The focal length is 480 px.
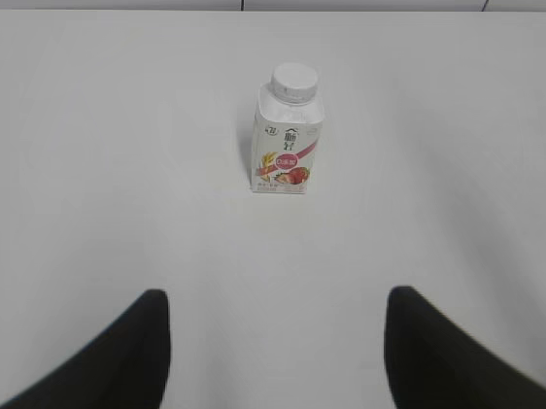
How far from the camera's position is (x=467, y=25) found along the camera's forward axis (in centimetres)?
71.3

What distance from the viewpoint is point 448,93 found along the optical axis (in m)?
0.600

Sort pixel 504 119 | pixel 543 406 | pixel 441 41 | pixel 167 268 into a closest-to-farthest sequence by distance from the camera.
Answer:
pixel 543 406 < pixel 167 268 < pixel 504 119 < pixel 441 41

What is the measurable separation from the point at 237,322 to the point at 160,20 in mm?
452

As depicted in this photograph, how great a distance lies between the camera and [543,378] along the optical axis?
376 millimetres

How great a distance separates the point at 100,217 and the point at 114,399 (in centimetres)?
36.8

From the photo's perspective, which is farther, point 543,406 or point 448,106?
point 448,106

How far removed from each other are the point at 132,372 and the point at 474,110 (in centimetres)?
58.0

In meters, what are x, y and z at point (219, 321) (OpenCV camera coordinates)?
(-0.042, 0.091, 0.379)

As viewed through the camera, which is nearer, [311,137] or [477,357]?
[477,357]

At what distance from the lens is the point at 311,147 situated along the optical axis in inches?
16.66

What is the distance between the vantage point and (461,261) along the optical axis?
437mm

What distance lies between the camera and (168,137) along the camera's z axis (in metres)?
0.503

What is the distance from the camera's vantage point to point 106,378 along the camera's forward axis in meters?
0.083

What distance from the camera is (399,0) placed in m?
0.721

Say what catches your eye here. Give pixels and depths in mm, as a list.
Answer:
- cap (293,82): 390 mm
- yili changqing bottle (288,140): 412 mm

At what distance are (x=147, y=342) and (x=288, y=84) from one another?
0.317m

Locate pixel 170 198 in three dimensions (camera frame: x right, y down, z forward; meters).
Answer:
(-0.097, -0.006, 0.451)
